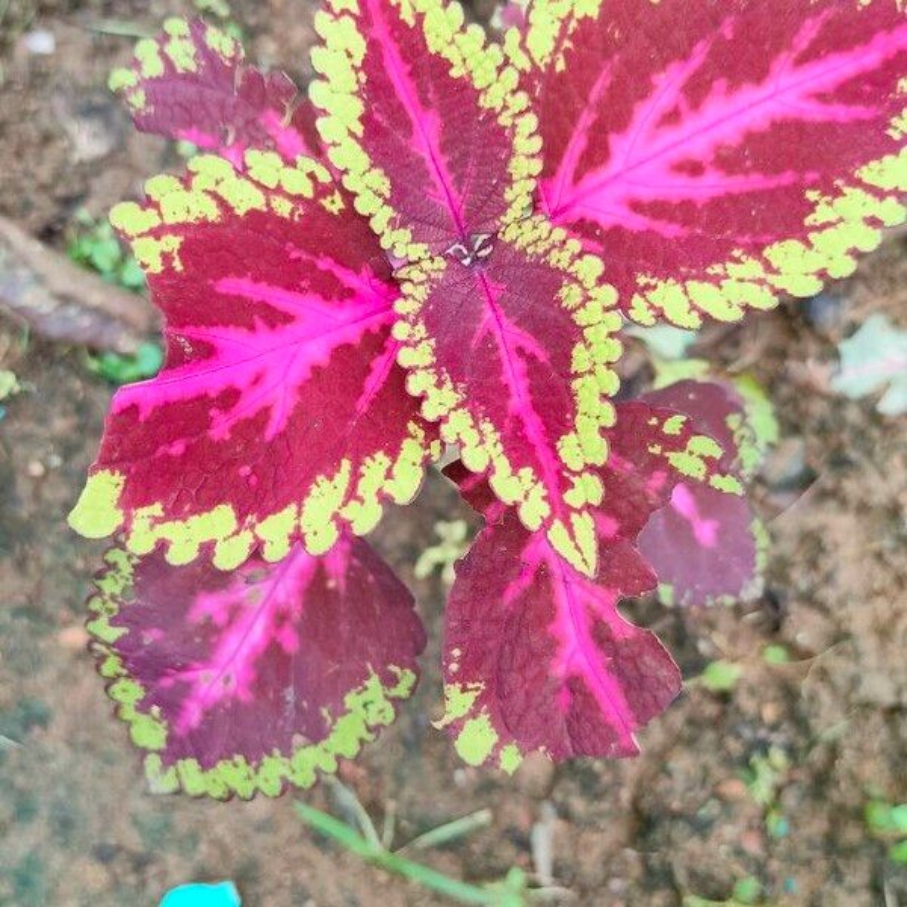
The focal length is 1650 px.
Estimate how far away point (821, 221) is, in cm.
26.9
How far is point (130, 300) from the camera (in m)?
0.386
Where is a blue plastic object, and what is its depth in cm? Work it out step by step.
Location: (203, 895)
Edges: (160, 901), (238, 894)
Size in pixels = sqrt((238 - 160)^2 + (901 - 894)^2) = 78 px
Physical size: about 1.8 cm
Depth = focal length * physical size / size in pixels = 1650 * 1.8 / 78 = 38.1 cm
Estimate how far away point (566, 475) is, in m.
0.267
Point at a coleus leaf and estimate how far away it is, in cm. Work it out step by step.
Location: (256, 372)
Edges: (235, 566), (277, 154)
Size in pixels = sqrt((277 - 235)^2 + (566 - 154)^2) = 414 px
Physical size: about 6.7 cm
Depth = focal length * physical size / size in pixels = 1650 * 6.7 / 414 = 26.7 cm
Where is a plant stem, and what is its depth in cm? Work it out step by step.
Location: (393, 859)
Edges: (294, 806), (499, 903)
Size in pixels = sqrt((499 - 294)^2 + (903 - 806)^2) = 227 px
Physical size: about 5.3 cm
Depth = focal length * physical size / size in pixels = 1650 * 5.3 / 227 = 38.5 cm
